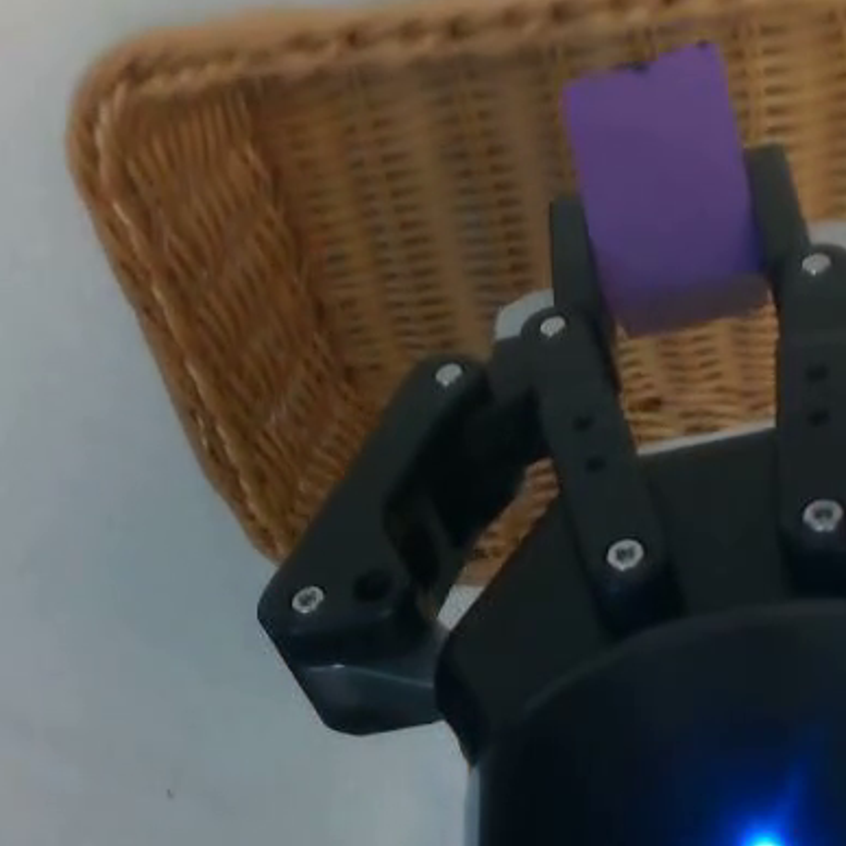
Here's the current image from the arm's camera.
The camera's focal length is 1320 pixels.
**Question:** For the purple block, is its width over 1 centimeter? Write 1 for yes and 0 for no.
**Answer:** 1

**Question:** Checking: how far is the purple block from my camera right now? No need to be exact. Answer in a sentence.
**Answer:** The z-distance from the camera to the purple block is 20 centimeters.

**Question:** what depth is the woven basket at
No need to be exact. Answer in a sentence.
**Answer:** The camera is separated from the woven basket by 38 centimeters.

**Question:** So how long's the purple block? No need to be exact. Answer in a sentence.
**Answer:** Along its longest axis, the purple block measures 4 centimeters.

**Question:** I need the actual distance from the woven basket seen at x=291, y=173 to the purple block seen at x=648, y=136, not the on-screen one. No need to be exact. Answer in a sentence.
**Answer:** The Euclidean distance from the woven basket to the purple block measures 20 centimeters.

